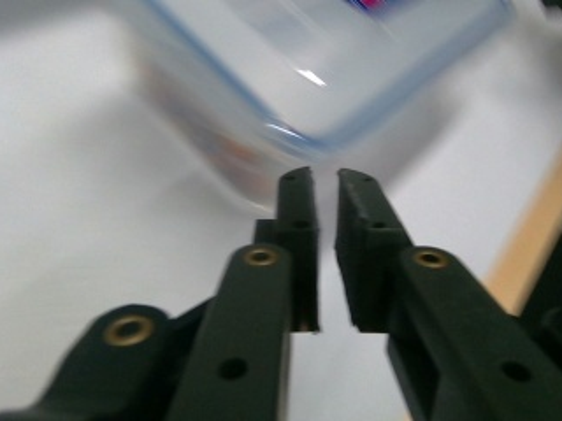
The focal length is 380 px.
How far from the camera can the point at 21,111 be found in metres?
0.178

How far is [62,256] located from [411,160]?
0.626 ft

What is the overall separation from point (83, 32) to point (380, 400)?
236 millimetres

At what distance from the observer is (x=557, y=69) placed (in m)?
0.345

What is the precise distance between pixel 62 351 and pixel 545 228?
0.279m

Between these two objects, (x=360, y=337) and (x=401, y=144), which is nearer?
(x=360, y=337)

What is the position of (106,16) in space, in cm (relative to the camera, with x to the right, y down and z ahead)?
(-9.8, -10.9, 21.8)

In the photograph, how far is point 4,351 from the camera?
13.5 cm

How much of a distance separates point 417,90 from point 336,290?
0.313 ft

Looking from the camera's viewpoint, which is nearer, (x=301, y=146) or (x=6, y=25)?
(x=301, y=146)

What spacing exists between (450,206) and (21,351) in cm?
21.7

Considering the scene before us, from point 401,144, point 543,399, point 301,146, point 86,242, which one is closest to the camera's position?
point 543,399

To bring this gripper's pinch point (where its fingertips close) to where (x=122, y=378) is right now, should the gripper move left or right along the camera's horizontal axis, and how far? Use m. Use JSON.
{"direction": "left", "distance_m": 0.036}

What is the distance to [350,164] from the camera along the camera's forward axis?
21.7cm

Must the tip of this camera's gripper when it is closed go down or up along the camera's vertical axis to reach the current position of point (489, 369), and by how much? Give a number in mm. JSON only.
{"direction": "down", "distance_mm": 19}

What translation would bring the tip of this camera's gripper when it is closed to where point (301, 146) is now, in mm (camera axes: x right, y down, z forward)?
(-8, -23, 14)

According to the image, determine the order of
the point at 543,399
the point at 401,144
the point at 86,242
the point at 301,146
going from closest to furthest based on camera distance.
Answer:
the point at 543,399, the point at 301,146, the point at 86,242, the point at 401,144

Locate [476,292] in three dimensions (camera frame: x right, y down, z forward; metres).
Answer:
(0.034, 0.014, 0.064)

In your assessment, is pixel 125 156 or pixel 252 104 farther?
pixel 125 156

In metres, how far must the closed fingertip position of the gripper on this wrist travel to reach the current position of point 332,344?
0.079

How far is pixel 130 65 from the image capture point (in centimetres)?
20.7

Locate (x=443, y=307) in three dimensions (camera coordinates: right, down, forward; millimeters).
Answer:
(26, 16, 60)

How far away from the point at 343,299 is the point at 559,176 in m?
0.214

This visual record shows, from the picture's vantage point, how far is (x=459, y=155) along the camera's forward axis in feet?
0.811

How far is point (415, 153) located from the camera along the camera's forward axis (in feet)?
0.774

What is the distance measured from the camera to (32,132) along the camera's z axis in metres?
0.175

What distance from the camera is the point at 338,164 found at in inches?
8.48
